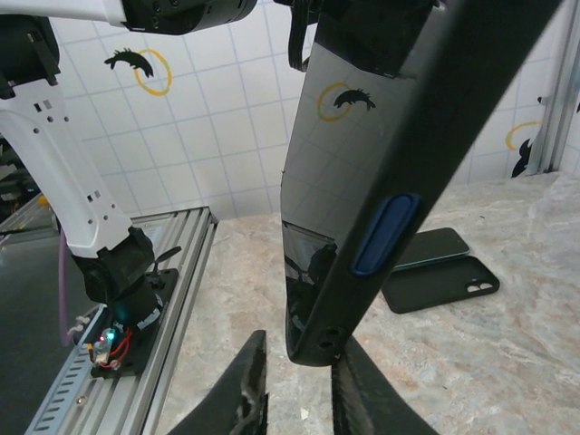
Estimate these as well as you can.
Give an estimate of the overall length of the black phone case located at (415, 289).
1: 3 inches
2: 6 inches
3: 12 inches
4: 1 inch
2
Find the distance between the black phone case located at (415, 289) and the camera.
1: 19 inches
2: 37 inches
1
